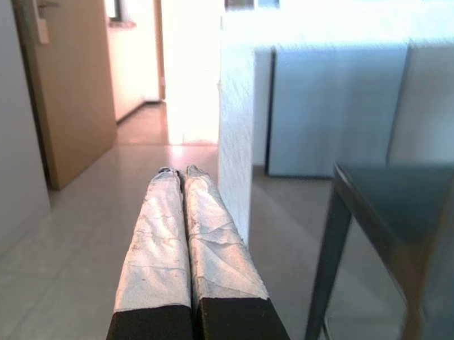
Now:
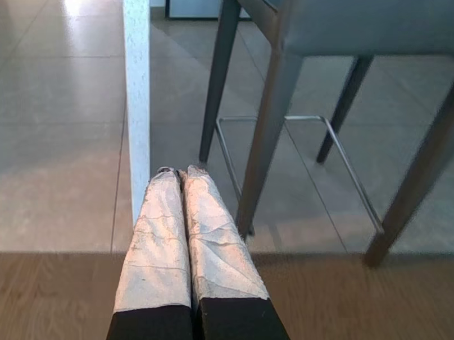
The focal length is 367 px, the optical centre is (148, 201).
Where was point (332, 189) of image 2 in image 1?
out of view
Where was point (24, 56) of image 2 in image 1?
[125, 209]
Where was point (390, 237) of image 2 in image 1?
out of view
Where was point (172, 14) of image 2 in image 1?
[271, 171]
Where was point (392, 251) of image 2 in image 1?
out of view
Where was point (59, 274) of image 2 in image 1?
out of view
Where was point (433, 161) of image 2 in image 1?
out of view
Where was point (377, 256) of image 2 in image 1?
out of view
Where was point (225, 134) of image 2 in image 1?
[334, 323]
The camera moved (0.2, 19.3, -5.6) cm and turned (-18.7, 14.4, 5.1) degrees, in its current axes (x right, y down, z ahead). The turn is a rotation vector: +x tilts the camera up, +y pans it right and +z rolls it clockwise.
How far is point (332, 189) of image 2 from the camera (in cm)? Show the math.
Same point in image 1: out of view, so can't triangulate
Depth by eye: about 116.0 cm
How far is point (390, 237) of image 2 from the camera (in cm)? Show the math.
Same point in image 1: out of view, so can't triangulate
Depth by eye: about 86.0 cm
